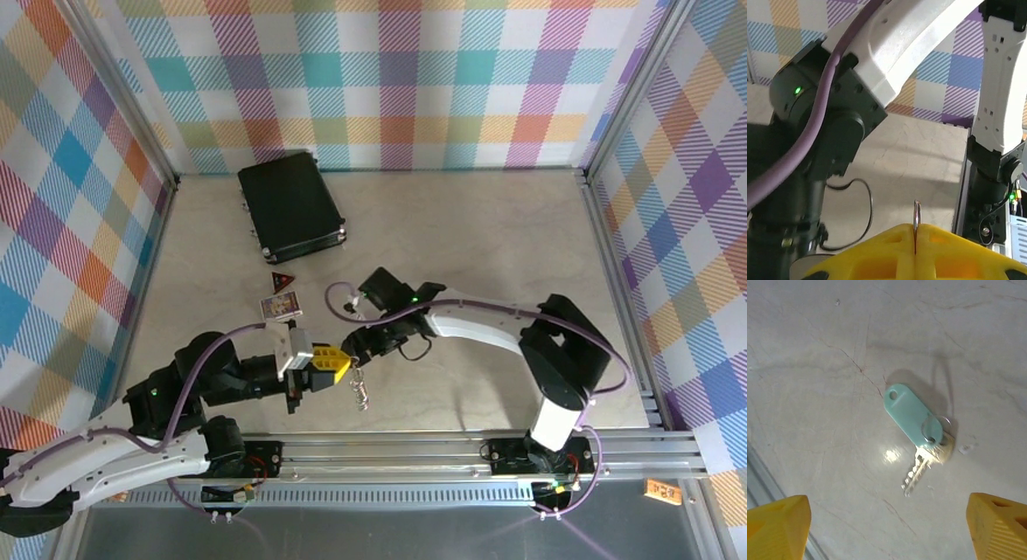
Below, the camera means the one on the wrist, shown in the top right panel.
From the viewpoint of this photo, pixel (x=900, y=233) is 8.4 centimeters away.
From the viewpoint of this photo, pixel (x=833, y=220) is 48.2 centimeters away.
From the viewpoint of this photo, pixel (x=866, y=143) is 65.9 centimeters away.
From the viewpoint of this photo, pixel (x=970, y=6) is 22.3 centimeters away.
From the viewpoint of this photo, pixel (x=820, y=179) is 21.1 centimeters away.
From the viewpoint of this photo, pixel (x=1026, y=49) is 29.9 centimeters away.
